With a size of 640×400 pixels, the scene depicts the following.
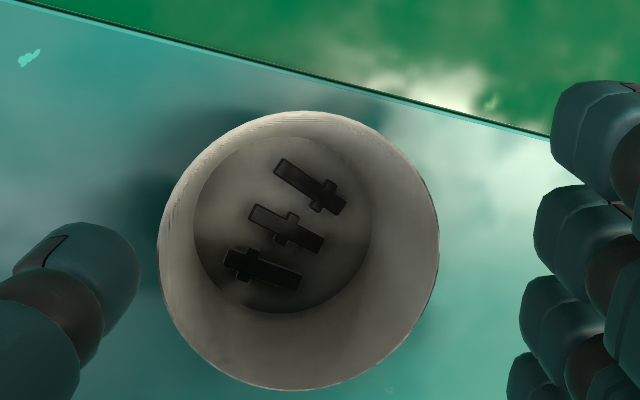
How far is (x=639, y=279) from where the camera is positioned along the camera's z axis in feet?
0.401

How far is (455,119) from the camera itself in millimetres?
241

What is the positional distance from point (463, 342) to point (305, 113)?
13.2 centimetres

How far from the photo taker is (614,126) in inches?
5.09

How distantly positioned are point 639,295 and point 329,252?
0.130 meters

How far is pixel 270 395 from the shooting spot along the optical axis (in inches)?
9.60

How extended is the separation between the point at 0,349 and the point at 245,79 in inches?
5.21

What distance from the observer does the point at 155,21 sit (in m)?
0.217

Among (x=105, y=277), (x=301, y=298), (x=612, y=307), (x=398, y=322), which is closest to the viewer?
(x=612, y=307)

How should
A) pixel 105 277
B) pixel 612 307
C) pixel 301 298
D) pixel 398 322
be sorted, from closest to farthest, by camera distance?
pixel 612 307
pixel 105 277
pixel 398 322
pixel 301 298

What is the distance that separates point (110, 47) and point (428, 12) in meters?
0.119

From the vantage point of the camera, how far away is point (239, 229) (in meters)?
0.229

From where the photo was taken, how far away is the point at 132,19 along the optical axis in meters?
0.216

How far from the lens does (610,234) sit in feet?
0.462

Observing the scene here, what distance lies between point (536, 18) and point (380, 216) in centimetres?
10.2

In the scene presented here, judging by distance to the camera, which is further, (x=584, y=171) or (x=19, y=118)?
(x=19, y=118)

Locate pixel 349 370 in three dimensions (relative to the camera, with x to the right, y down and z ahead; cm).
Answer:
(1.0, 5.5, 19.6)

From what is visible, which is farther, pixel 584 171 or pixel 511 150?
pixel 511 150

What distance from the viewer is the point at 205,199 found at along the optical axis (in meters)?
0.225

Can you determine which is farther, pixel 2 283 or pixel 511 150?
pixel 511 150

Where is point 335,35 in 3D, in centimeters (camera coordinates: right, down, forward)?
(0.6, -6.2, 22.9)

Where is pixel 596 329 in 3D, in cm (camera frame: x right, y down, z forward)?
(7.0, 3.3, 15.4)

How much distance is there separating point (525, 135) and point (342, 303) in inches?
3.98
